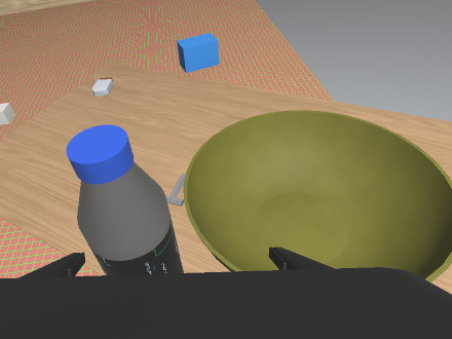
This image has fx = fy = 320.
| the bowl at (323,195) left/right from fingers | right 5.5 inches |
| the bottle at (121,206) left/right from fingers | left 1.1 inches |
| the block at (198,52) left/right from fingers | right 1.5 inches |
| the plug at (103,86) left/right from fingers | left 4.4 inches |
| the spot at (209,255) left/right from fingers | right 1.1 inches |
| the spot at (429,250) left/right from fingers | right 6.7 inches |
